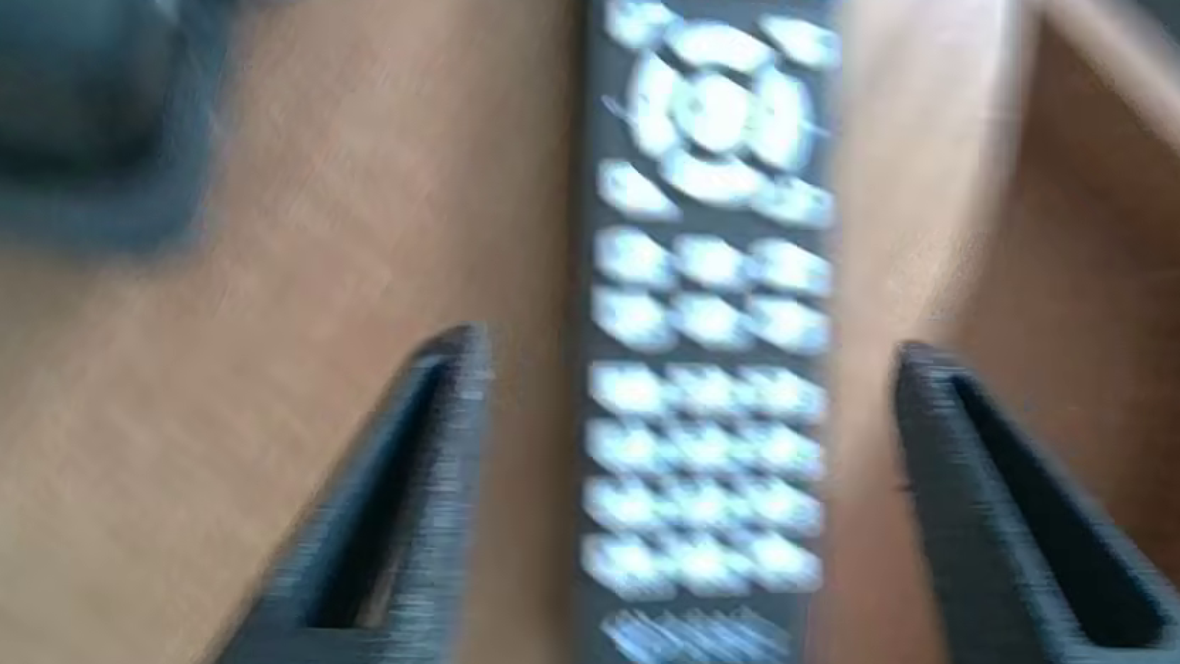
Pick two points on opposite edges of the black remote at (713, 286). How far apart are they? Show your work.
Actual size ≈ 5.2 cm
Opposite edges: (578, 282), (829, 290)
Size in pixels = √((829 − 578)² + (290 − 282)²) = 251 px
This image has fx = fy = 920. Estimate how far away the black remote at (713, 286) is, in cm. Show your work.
Distance from the camera = focal length × actual size ÷ size in pixels = 920 × 5.2 ÷ 251 = 19.1 cm
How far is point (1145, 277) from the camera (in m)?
0.343
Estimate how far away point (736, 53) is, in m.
0.178
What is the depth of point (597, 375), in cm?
17.6
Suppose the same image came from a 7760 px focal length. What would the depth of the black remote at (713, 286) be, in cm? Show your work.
Distance from the camera = focal length × actual size ÷ size in pixels = 7760 × 5.2 ÷ 251 = 160.8 cm
